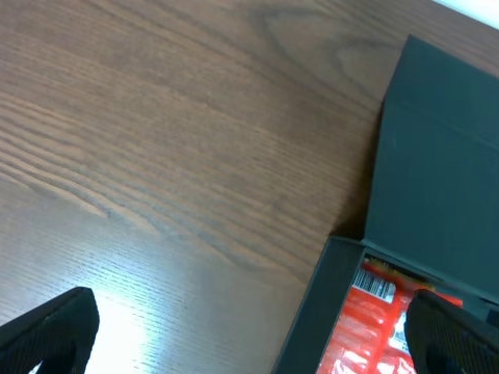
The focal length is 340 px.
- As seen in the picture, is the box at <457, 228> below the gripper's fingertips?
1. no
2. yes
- 1
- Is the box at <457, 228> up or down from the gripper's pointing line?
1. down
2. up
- 1
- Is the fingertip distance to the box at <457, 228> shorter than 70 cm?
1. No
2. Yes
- 2
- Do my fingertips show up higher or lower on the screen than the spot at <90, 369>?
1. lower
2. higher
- 2
